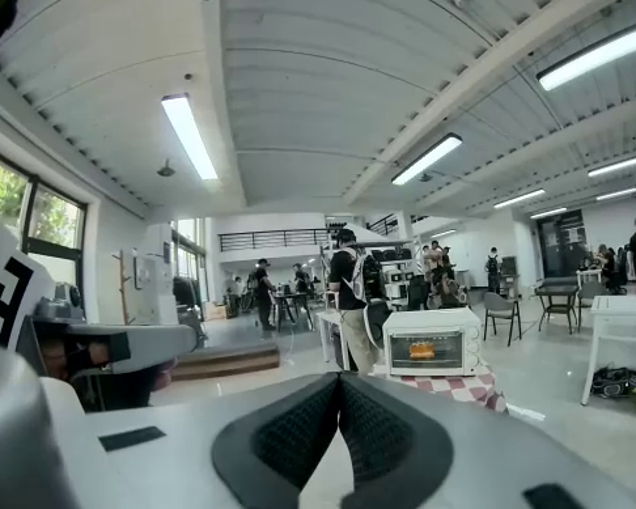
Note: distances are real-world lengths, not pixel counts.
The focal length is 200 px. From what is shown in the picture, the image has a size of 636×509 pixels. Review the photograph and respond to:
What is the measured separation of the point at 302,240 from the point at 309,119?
3479 mm

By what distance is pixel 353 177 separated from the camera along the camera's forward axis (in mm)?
3211

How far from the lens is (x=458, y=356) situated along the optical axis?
2.120ft

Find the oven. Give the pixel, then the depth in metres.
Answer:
(429, 339), 0.737 metres

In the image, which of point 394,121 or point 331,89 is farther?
point 394,121

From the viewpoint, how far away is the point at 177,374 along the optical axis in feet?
7.70

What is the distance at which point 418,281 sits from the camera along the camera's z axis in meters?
2.92

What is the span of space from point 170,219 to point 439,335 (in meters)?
4.13

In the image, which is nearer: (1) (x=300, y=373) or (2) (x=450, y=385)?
(2) (x=450, y=385)

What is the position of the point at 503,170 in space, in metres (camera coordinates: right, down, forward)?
(3.120, -1.549, 2.429)

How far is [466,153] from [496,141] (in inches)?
19.37

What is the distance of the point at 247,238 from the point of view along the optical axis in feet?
16.52

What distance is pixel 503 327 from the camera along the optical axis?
8.099 feet

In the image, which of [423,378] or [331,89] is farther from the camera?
[331,89]

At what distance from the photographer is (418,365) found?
731 mm

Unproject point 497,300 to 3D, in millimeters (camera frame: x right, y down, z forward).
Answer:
(2510, 600, 2046)

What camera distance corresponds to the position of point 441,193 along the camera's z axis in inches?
146.05

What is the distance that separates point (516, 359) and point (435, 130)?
9.965 ft
